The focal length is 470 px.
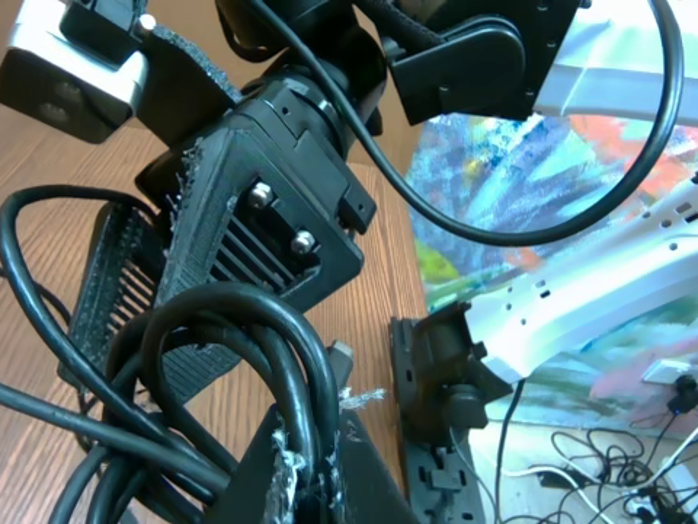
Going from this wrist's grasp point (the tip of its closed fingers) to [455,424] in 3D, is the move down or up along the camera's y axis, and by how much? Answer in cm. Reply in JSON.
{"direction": "down", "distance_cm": 10.0}

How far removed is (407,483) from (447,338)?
0.154m

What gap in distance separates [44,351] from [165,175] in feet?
1.368

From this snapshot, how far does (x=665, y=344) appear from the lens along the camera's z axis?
1330mm

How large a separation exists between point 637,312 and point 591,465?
1449 mm

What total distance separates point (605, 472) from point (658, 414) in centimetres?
25.3

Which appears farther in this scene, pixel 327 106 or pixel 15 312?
pixel 15 312

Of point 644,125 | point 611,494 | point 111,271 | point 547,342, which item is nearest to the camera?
point 111,271

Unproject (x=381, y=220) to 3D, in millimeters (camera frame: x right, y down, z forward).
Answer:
(53, -69, 792)

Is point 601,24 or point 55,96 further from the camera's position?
point 601,24

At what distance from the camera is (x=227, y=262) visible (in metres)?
0.151

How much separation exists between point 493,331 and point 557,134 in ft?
2.181

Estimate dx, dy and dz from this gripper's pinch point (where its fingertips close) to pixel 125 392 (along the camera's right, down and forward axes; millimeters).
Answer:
(-52, 0, 25)

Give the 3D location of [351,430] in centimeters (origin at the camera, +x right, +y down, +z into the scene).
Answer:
(0.0, 2.8, 8.0)

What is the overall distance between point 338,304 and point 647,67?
1.488 ft

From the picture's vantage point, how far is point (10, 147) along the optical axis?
73.2 cm

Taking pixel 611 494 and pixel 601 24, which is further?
pixel 611 494

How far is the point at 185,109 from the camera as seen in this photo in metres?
0.182

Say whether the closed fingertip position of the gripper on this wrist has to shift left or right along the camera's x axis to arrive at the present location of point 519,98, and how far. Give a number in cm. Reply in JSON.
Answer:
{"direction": "right", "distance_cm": 8.7}

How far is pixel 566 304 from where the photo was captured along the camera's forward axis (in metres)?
0.349

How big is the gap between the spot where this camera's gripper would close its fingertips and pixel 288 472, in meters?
0.026

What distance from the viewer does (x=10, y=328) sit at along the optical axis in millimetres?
497

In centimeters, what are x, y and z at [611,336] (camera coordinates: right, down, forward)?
(70.8, 20.3, 131.2)

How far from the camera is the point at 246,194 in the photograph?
0.472 feet

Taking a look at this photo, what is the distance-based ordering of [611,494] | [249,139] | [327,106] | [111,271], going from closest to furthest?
[249,139]
[111,271]
[327,106]
[611,494]

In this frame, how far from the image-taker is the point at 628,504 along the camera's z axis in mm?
1412

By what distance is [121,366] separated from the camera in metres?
0.123
